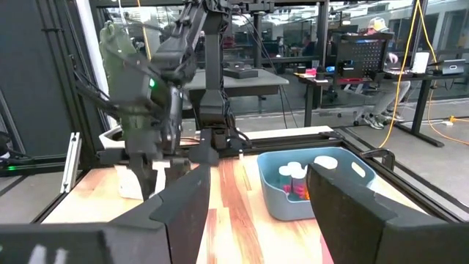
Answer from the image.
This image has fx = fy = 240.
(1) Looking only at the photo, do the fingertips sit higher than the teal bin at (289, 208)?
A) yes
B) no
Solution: A
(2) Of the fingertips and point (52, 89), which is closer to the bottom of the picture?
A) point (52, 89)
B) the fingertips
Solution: B
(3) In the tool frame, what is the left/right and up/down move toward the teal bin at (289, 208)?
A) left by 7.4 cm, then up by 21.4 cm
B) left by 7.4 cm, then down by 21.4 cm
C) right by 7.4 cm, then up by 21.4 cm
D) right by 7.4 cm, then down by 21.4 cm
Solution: D
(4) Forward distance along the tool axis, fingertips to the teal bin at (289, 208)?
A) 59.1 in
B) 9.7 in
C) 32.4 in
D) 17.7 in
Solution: B
